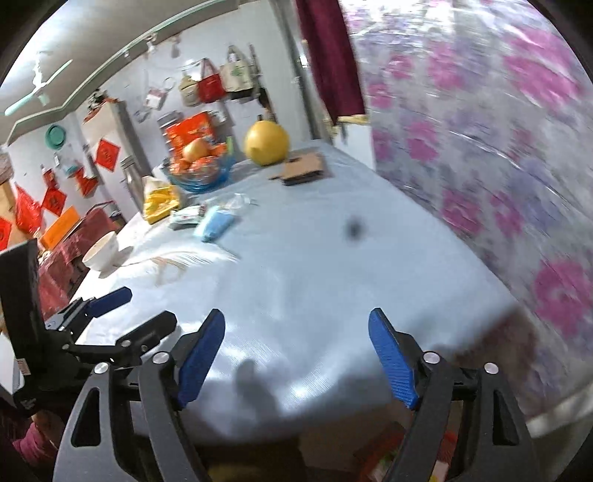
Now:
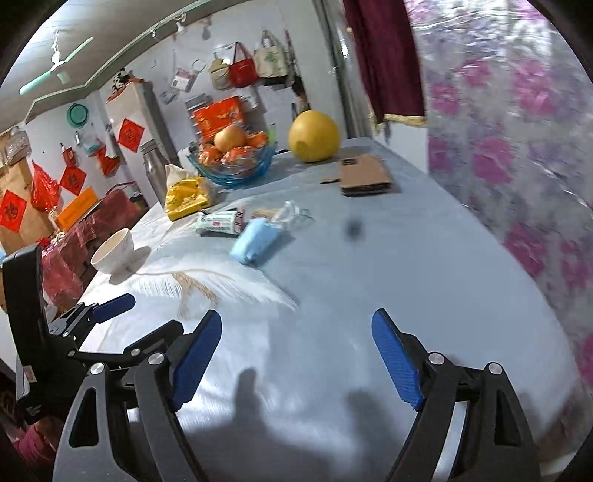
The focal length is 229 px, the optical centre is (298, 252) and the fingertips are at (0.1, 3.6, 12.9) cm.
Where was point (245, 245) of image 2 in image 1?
[204, 227]
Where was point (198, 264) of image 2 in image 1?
[171, 248]
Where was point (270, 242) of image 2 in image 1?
[224, 224]
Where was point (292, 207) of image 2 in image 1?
[241, 198]
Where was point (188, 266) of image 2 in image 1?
[163, 251]
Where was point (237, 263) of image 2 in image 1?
[199, 242]
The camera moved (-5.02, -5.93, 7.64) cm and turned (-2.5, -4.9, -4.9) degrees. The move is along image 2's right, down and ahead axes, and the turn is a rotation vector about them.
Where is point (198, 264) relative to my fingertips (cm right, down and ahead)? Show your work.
Same point in image 1: (171, 248)
Lens distortion: too large to triangulate
Depth: about 32.0 cm
Right of the camera: about -15.0 cm
Down from the camera: about 1.8 cm
From the fingertips = (right, down, depth) - fingertips = (-15.0, 1.8, 32.0) - (0.1, 3.6, 12.9) = (-15.1, -1.8, 19.1) cm
If I closed now, would that point be between the fingertips? no
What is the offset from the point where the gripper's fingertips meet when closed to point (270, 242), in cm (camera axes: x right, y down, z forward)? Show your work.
Same point in image 1: (224, 224)
Lens distortion: small
Corrected for the turn = (224, 224) rotated by (2.5, 4.9, 4.9) degrees = (248, 209)
Shift in y = 209 - 242 = -33 px
Pixels from centre = 209 - 252 = -43 px
Depth = (focal length * move down - pixels from centre * move ahead) / shift = (229 * (-5.93) - (-43) * 7.64) / (-33) = (-1357.97 - (-328.52)) / (-33) = -1029.45 / (-33) = 31.2 cm
Right of the camera = (x - centre x) * depth / focal length = (270 - 298) * 31.2 / 229 = -3.8 cm
Down from the camera = (y - centre y) * depth / focal length = (242 - 252) * 31.2 / 229 = -1.4 cm
From the fingertips = (right, down, depth) - fingertips = (-3.8, -1.4, 31.2) - (0.1, 3.6, 12.9) = (-3.9, -5.0, 18.3) cm
If I closed now, would that point be between the fingertips? no
